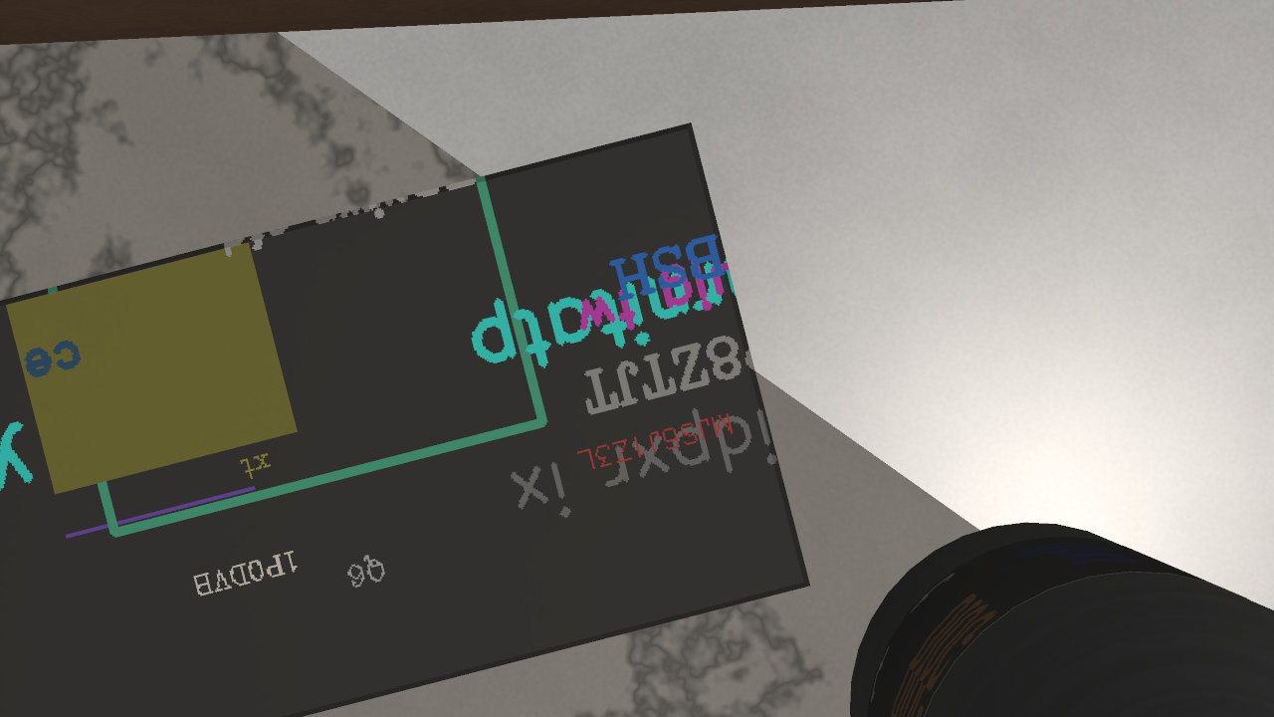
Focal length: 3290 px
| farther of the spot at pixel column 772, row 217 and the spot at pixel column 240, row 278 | the spot at pixel column 772, row 217 |
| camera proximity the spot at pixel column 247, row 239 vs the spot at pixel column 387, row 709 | the spot at pixel column 247, row 239 |
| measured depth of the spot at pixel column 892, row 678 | 47.7 cm |
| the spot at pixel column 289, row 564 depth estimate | 46.7 cm |
